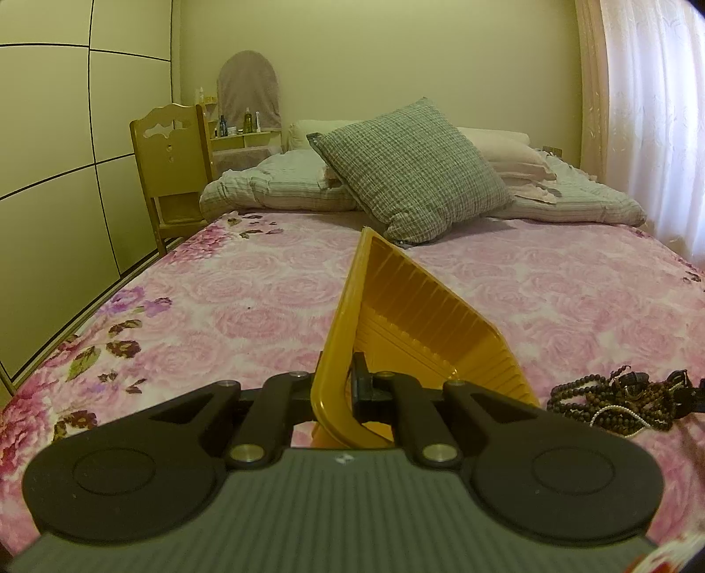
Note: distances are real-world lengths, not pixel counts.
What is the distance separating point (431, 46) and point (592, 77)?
3.729 ft

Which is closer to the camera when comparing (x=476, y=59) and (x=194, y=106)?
(x=194, y=106)

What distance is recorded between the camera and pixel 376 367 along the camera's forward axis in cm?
26.5

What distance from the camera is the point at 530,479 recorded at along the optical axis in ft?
0.148

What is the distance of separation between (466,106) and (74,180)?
89.17 inches

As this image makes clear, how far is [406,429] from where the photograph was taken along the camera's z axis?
70 mm

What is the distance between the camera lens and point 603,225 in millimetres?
871

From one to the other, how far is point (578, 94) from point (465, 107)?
0.945 m

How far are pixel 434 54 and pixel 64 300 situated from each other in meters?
2.455

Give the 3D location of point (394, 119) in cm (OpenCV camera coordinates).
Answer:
(13.4, -42.0, 79.3)

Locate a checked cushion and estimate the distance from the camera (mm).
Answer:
(414, 172), 730 mm

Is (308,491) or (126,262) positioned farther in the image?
(126,262)

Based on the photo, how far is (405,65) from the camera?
1735 mm

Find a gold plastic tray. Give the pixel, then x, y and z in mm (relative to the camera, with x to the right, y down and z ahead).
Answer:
(409,318), at (71, 43, 350)

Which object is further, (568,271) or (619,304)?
(568,271)

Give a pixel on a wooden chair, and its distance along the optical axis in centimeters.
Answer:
(172, 162), 118.2 centimeters

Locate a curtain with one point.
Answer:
(651, 115)

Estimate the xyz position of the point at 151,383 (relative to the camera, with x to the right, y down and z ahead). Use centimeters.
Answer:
(-22.2, 12.2, 31.9)

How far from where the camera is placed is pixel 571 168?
117.1 cm

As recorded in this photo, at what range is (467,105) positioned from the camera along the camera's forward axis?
5.936 ft

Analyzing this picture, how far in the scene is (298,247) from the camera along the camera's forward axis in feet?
2.329
